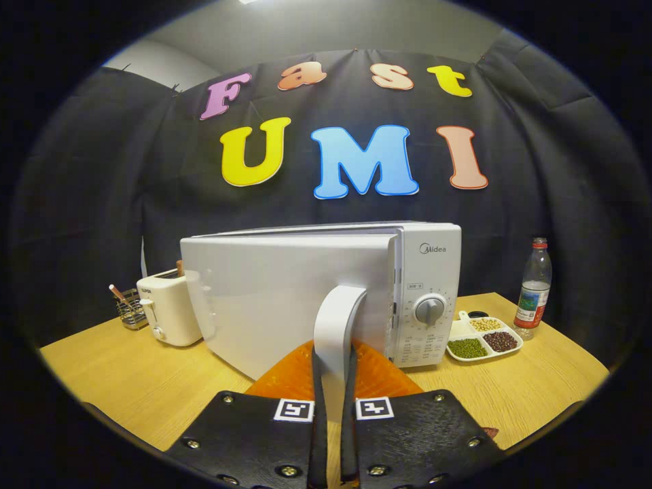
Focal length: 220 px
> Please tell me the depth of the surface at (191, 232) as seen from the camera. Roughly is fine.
The surface at (191, 232) sits about 78 cm away.
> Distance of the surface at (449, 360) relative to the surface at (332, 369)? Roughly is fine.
roughly 28 cm
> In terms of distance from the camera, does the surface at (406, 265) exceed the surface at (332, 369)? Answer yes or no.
yes
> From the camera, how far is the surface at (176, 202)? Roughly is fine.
78 cm or so.
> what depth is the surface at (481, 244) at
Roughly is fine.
Looks like 61 cm.
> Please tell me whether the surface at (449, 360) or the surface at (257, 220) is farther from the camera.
The surface at (257, 220) sits farther back.
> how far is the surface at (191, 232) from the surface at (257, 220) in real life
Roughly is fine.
They're about 30 cm apart.
